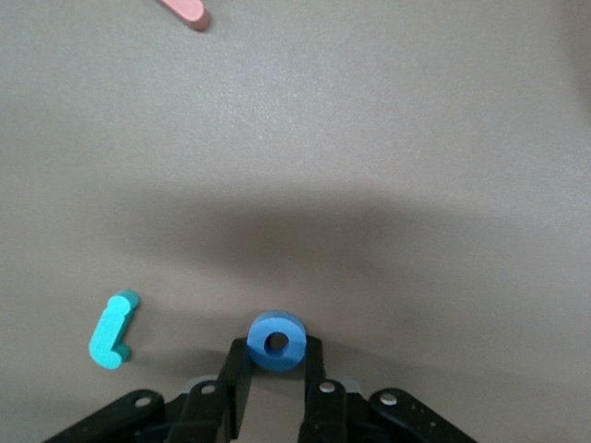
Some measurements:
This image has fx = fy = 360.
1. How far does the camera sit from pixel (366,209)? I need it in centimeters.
Around 14.6 centimeters.
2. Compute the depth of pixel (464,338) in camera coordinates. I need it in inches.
Pixel (464,338) sits about 6.2 inches away.
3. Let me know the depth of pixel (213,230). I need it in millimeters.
Approximately 146 millimeters.
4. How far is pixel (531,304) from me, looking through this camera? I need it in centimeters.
15.4 centimeters from the camera.
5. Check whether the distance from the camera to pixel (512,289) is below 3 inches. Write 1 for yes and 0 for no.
0
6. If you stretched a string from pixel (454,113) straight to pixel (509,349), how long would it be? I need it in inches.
Straight line: 4.2 inches.
